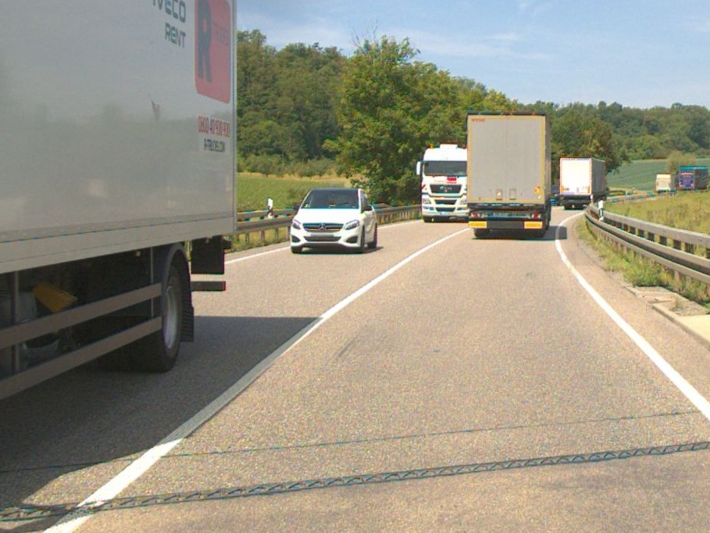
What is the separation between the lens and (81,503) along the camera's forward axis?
21.3 feet

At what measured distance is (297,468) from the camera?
7.31m

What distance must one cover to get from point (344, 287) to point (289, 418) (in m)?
11.4

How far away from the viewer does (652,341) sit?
43.2 feet

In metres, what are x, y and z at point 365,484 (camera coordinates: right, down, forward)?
(0.07, 1.13, 6.98)

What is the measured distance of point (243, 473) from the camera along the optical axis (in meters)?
7.19

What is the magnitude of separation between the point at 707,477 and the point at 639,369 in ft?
14.3

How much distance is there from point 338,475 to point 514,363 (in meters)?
4.79

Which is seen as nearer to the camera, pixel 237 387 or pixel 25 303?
pixel 25 303

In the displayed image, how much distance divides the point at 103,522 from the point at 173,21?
207 inches

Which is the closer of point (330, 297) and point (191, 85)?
point (191, 85)

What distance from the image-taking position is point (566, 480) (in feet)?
22.8

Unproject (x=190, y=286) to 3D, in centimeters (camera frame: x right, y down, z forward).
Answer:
(-145, 16, 1154)

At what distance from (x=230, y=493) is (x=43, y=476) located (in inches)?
44.6

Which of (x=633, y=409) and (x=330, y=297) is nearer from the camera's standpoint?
(x=633, y=409)

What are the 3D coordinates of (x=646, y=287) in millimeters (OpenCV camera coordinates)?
(4700, 345, 20091)

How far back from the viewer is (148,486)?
6839 mm

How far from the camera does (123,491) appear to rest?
680 centimetres

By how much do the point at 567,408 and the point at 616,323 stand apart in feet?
20.3

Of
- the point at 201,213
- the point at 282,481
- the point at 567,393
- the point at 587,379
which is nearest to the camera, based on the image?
the point at 282,481

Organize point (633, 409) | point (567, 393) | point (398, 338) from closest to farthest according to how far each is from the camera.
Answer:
point (633, 409)
point (567, 393)
point (398, 338)

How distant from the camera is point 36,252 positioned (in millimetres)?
7471

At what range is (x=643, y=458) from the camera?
745 centimetres
